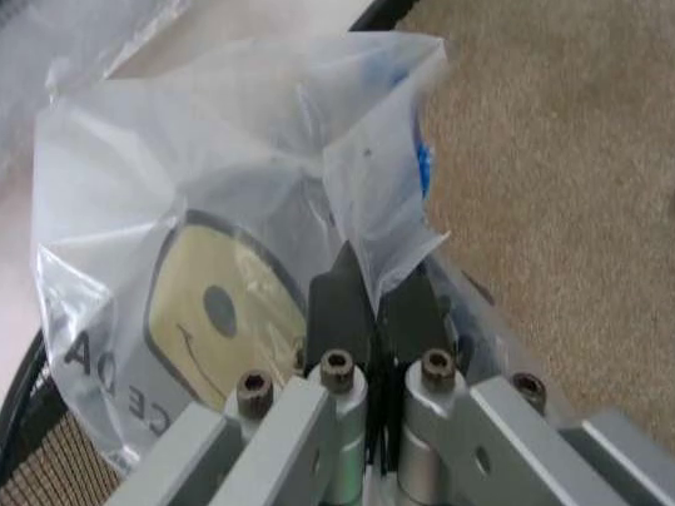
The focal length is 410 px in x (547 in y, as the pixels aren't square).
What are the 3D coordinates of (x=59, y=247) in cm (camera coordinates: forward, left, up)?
(17.8, 12.4, 0.2)

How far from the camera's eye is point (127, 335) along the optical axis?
6.95 inches

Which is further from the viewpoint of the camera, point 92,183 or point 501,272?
point 501,272

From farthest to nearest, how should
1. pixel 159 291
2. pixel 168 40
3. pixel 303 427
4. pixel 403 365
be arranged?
pixel 168 40
pixel 159 291
pixel 403 365
pixel 303 427

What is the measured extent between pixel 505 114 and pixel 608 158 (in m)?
0.110

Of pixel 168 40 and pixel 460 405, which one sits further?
pixel 168 40

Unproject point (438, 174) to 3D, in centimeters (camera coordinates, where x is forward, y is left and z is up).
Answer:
(47.3, -11.7, 6.7)

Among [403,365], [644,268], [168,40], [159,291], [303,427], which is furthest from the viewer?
[644,268]

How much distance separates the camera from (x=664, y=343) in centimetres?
38.3

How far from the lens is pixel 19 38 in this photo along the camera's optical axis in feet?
0.762

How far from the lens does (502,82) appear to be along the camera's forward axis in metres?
0.489

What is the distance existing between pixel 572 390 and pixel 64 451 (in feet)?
1.765

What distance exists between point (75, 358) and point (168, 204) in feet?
0.225

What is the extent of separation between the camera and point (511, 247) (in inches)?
17.10

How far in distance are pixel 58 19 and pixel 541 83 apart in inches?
18.58

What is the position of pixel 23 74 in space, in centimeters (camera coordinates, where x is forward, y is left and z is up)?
(24.2, 19.1, 8.1)

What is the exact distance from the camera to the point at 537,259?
1.397ft

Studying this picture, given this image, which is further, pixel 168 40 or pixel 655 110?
pixel 655 110

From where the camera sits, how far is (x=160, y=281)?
0.171 metres

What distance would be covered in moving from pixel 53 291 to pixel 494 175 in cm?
42.0

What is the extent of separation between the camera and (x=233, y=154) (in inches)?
6.90

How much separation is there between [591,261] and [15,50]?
0.489 metres

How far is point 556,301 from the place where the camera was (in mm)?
411
